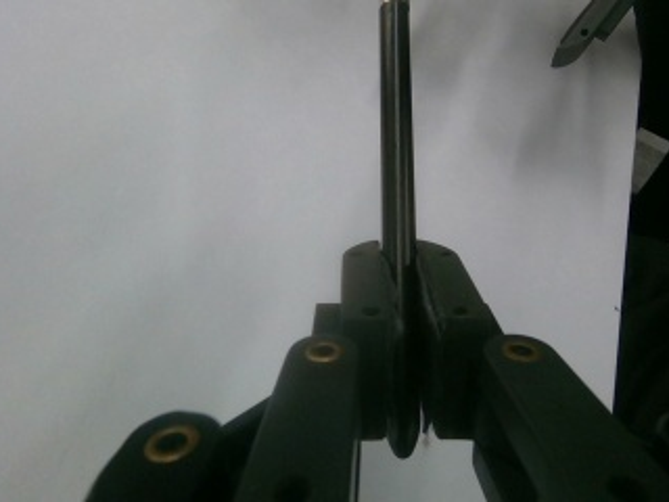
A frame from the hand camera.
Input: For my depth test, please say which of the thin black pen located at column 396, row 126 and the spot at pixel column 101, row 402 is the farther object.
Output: spot at pixel column 101, row 402
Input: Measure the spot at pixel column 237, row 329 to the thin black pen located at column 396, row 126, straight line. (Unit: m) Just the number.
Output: 0.097
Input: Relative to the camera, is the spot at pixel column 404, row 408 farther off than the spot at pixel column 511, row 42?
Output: No
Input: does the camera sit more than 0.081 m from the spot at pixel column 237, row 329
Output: Yes
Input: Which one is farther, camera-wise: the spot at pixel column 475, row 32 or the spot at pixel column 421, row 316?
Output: spot at pixel column 475, row 32
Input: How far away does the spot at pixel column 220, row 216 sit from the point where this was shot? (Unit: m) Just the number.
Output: 0.189
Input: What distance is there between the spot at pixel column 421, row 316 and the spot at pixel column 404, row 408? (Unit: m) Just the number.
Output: 0.020
